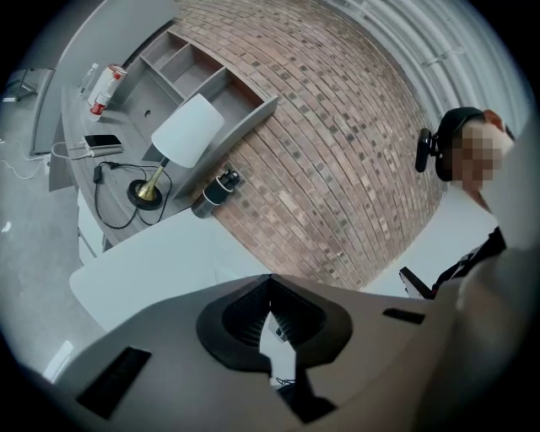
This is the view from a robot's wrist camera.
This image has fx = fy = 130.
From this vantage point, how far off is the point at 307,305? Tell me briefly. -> Looks like 63 mm.
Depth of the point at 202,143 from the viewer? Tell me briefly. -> 312 mm or so.
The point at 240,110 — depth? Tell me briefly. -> I'd say 488 mm.
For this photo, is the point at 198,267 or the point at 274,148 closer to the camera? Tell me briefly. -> The nearer one is the point at 198,267.
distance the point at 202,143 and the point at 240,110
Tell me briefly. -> Close to 333 mm.
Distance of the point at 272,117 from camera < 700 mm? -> Yep
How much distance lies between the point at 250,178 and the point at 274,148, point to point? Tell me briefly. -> 182 mm or so.
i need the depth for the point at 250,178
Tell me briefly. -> Estimated at 597 mm.
